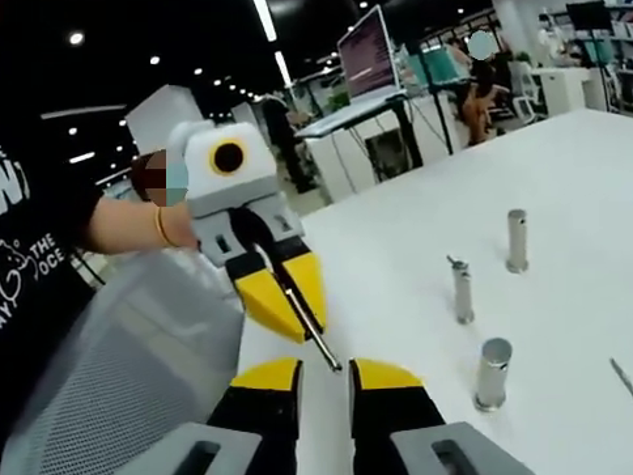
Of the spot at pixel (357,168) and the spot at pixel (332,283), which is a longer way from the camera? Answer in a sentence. Of the spot at pixel (357,168) and the spot at pixel (332,283), the more remote from the camera is the spot at pixel (357,168).
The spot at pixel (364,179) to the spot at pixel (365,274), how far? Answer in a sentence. From the spot at pixel (364,179) to the spot at pixel (365,274) it is 1.86 m.
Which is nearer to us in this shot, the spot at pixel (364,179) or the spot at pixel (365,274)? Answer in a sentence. For the spot at pixel (364,179) versus the spot at pixel (365,274), closer to the camera is the spot at pixel (365,274).
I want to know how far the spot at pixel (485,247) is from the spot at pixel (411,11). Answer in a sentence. The spot at pixel (485,247) and the spot at pixel (411,11) sit about 1.88 m from each other.
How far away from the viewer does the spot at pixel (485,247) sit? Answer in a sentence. The spot at pixel (485,247) lies at roughly 0.29 m from the camera.
